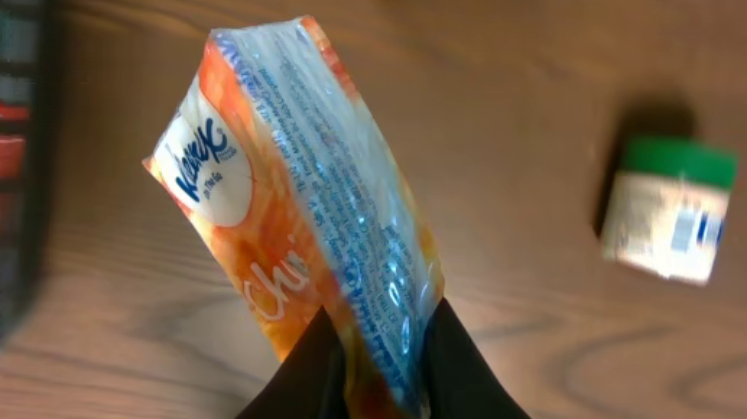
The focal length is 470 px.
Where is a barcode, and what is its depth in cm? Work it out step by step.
Pixel: (685, 224)
Edges: (678, 250), (690, 211)
Size in pixels = sqrt((690 - 678)^2 + (250 - 211)^2) = 41 px
Physical size: about 2.5 cm
Distance = focal length * physical size / size in pixels = 470 * 2.5 / 41 = 28.7 cm
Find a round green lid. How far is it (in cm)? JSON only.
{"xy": [679, 159], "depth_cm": 28.6}
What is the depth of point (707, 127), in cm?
34.7
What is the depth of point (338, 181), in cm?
9.0
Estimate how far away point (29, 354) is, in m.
0.350
